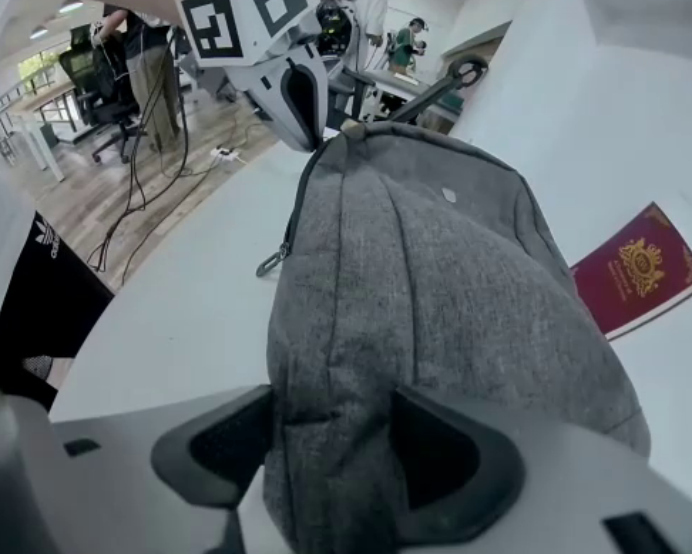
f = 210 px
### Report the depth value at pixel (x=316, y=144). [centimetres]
22.5 cm from the camera.

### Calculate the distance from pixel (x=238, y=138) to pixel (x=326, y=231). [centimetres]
Best guess: 205.3 cm.

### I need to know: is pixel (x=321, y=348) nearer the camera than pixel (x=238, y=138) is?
yes

